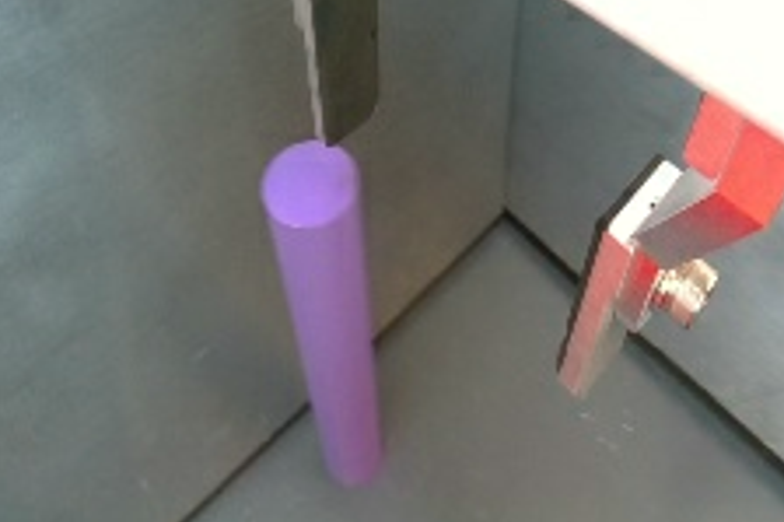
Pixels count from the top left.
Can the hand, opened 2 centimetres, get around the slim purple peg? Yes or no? No.
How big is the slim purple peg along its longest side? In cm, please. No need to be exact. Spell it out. Fifteen centimetres.
